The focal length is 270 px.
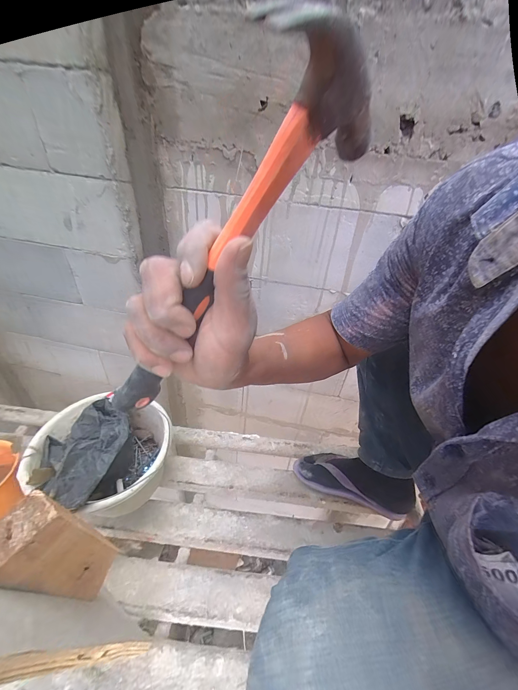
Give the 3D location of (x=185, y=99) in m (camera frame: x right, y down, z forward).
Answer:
(-0.153, -0.521, 0.573)

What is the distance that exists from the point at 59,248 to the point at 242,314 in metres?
0.928

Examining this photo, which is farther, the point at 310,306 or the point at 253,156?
the point at 310,306

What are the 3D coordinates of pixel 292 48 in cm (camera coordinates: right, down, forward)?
(6.5, -56.0, 50.6)

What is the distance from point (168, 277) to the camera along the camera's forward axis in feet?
0.551

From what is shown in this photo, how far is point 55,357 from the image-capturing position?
1147mm

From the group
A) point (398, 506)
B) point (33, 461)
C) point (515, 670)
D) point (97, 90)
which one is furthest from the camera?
point (97, 90)

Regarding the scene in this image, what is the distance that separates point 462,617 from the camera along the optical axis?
17.0cm

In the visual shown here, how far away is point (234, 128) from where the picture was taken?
0.565m

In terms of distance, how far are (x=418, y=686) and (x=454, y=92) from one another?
76.5cm

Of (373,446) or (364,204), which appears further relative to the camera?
(364,204)

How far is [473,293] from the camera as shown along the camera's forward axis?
204mm

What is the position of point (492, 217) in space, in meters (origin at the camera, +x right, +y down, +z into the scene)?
(0.154, -0.084, 0.172)

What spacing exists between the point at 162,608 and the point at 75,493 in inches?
9.62

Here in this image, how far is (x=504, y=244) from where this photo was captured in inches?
6.52

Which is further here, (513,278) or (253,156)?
(253,156)

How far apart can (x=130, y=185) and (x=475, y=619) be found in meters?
0.917

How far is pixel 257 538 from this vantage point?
1.706 ft

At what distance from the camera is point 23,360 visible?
47.14 inches

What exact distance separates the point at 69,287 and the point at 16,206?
24.9 cm

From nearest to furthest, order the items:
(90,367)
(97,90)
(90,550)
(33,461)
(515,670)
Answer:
1. (515,670)
2. (90,550)
3. (33,461)
4. (97,90)
5. (90,367)

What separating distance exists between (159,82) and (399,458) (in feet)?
2.868

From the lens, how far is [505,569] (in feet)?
0.498
